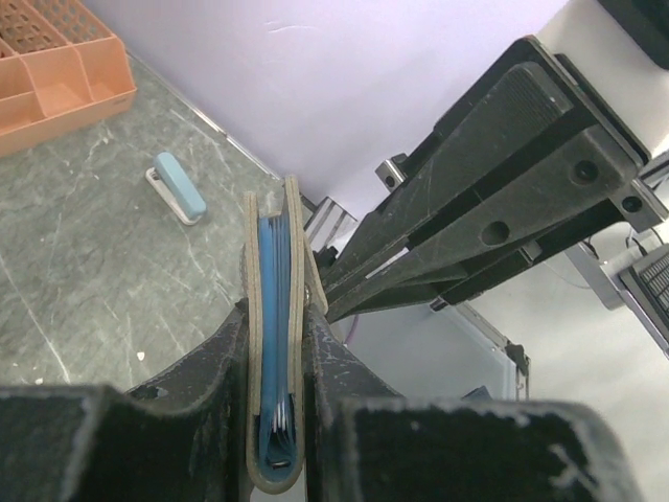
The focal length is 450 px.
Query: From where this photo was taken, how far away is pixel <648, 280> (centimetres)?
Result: 60.0 centimetres, roughly.
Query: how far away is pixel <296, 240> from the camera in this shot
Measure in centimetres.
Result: 11.5 centimetres.
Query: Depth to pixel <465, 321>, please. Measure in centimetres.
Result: Depth: 96.0 centimetres.
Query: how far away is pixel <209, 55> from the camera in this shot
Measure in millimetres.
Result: Depth: 800 millimetres.
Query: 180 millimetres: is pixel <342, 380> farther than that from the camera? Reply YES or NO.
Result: NO
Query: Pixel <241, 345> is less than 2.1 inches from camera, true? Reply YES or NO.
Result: NO
